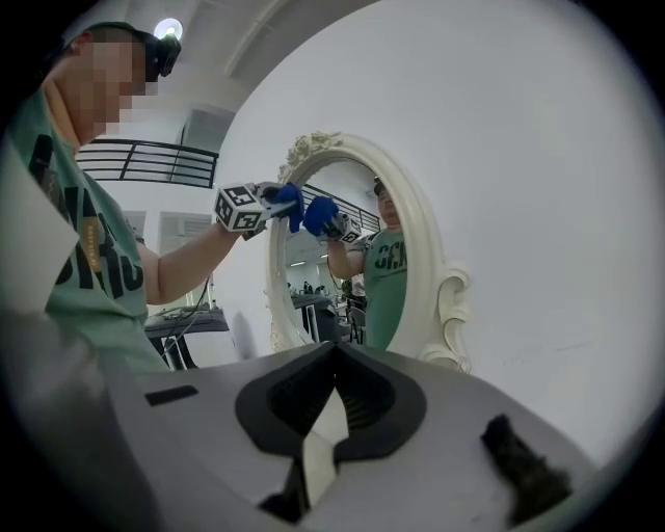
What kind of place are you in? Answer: Indoors, in a white-walled room
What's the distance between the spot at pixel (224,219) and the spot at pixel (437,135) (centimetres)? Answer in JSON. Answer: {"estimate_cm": 42.3}
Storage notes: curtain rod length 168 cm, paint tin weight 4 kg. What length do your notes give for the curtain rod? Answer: The curtain rod is listed as 168 cm long.
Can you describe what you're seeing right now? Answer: A person in a green T-shirt and cap is holding something blue up to an ornate white-framed oval mirror, with a patterned cube near their hand and their reflection in the glass.
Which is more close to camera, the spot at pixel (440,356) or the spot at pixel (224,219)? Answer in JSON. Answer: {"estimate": "spot at pixel (440,356)"}
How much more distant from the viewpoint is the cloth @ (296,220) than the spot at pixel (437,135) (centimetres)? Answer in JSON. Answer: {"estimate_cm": 21.8}
